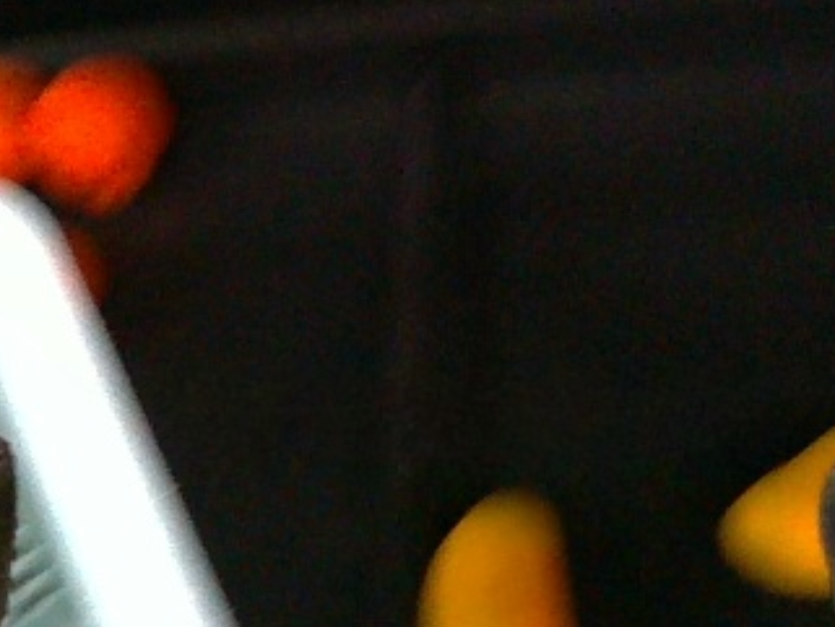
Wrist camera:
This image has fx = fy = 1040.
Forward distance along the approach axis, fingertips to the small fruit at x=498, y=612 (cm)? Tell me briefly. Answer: Still 26.4 cm.
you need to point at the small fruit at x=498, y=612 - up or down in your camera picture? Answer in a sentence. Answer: Head down to aim at the small fruit at x=498, y=612.
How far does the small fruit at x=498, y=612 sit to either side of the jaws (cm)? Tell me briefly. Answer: 6.9 cm right or so.
